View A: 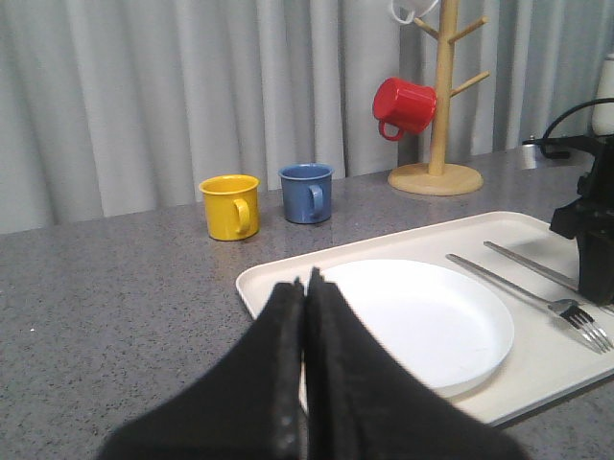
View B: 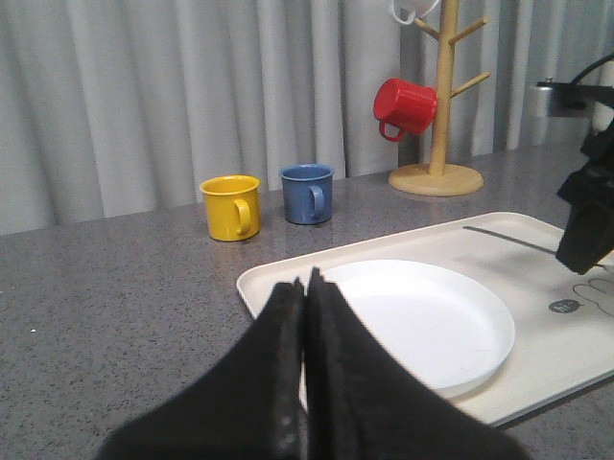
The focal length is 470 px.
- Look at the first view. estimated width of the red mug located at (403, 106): 0.093 metres
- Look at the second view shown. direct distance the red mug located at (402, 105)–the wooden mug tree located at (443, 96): 0.090 metres
